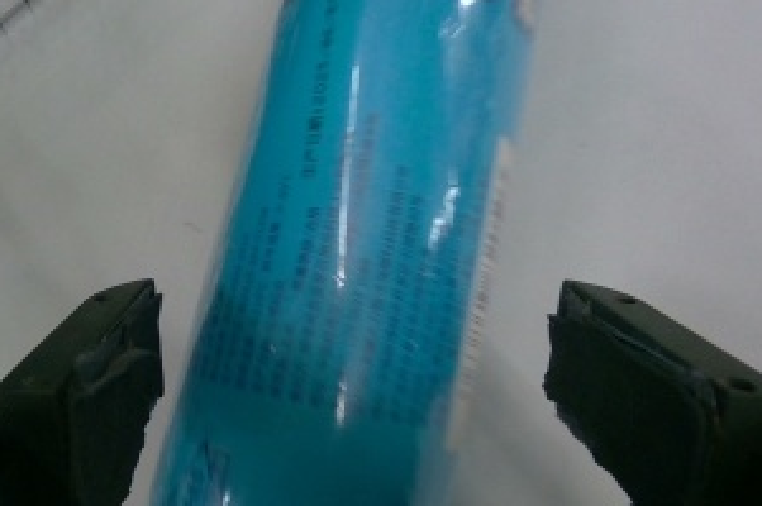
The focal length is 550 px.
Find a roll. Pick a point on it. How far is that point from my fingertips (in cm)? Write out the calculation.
Where the fingertips would meet: at (351, 315), depth ~ 11.2 cm
Roll: at (368, 269), depth ~ 9.4 cm
Forward = object depth - fingertip depth = 9.4 - 11.2 = -1.8 cm
Right of the fingertips ~ 0.1 cm
Down from the fingertips ~ -0.9 cm
Distance = sqrt(forward**2 + right**2 + down**2) = sqrt((-1.8)**2 + 0.1**2 + (-0.9)**2) = 2.0 cm
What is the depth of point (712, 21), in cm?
14.2
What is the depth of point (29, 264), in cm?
17.3
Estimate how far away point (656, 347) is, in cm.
7.3
